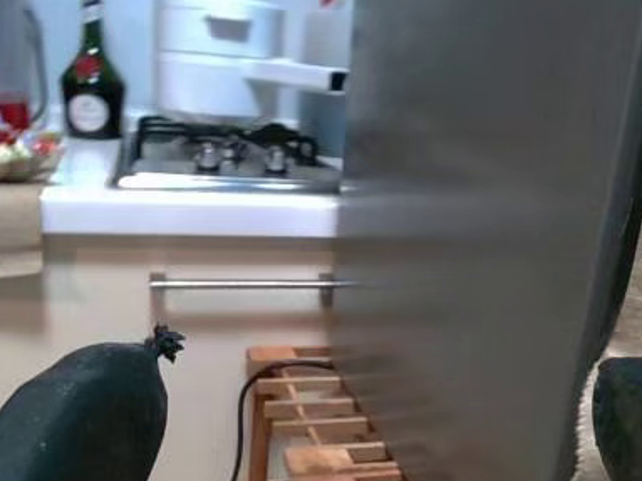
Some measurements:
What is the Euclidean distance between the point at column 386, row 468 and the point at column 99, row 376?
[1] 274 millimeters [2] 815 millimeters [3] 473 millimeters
3
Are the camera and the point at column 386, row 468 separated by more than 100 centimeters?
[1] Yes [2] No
2
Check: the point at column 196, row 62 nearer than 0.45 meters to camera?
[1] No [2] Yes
1
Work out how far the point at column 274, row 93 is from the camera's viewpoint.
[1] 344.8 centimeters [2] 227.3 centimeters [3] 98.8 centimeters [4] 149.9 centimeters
3
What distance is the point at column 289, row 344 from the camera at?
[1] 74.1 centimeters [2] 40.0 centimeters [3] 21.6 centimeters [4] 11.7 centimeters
1
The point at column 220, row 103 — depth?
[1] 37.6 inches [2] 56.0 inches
1
